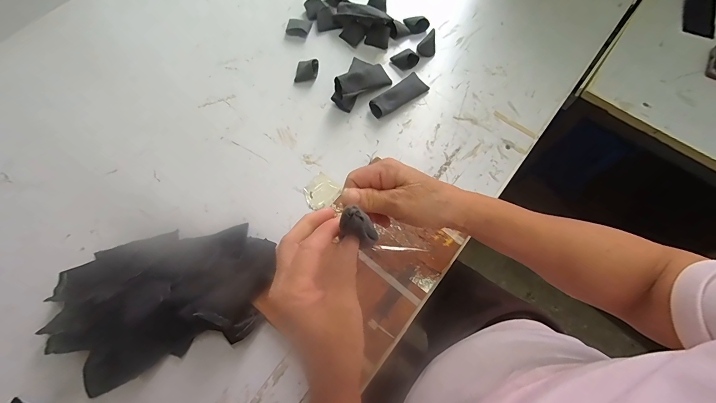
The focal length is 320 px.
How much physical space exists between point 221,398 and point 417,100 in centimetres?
52.0

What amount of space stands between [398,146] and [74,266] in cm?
49.4

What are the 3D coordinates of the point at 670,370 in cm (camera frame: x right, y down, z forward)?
(19.6, 10.6, 20.3)

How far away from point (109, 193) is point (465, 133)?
0.57 metres

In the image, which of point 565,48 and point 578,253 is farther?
point 565,48

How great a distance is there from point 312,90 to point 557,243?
1.430ft

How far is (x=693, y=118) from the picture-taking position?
54.1cm

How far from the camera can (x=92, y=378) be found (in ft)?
1.28

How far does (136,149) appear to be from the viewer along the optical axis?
0.52 metres

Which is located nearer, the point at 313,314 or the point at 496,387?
the point at 313,314

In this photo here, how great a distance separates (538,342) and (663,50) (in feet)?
1.96

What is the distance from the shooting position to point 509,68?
0.58m

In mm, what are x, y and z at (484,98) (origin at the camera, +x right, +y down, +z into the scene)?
(220, -177, 561)

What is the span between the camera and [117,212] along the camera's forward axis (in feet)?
1.58

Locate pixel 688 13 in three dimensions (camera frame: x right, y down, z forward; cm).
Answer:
(62.3, -35.4, 61.2)

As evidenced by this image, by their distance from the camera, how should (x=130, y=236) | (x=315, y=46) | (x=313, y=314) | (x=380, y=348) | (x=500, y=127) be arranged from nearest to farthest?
(x=313, y=314)
(x=380, y=348)
(x=130, y=236)
(x=500, y=127)
(x=315, y=46)

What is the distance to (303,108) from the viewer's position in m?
0.55

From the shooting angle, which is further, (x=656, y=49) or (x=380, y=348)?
(x=656, y=49)

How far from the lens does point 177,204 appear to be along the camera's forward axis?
0.48 metres

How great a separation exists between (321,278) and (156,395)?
33.1 centimetres

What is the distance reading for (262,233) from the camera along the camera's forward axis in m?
0.47

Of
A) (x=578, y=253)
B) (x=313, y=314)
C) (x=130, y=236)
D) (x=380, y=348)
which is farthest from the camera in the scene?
(x=130, y=236)

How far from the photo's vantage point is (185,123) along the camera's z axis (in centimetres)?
53.3
